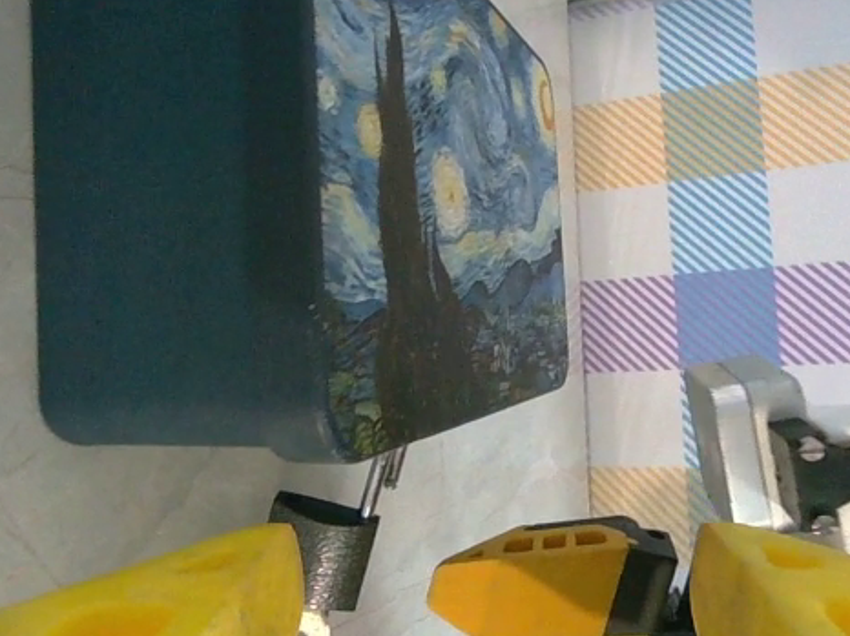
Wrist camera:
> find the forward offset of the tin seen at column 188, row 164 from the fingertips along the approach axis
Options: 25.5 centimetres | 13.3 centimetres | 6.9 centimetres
6.9 centimetres
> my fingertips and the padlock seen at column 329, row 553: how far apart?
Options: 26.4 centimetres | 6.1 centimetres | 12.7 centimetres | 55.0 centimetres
12.7 centimetres
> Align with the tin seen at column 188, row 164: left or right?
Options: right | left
left
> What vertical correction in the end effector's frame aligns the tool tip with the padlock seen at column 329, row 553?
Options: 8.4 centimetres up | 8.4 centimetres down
8.4 centimetres down
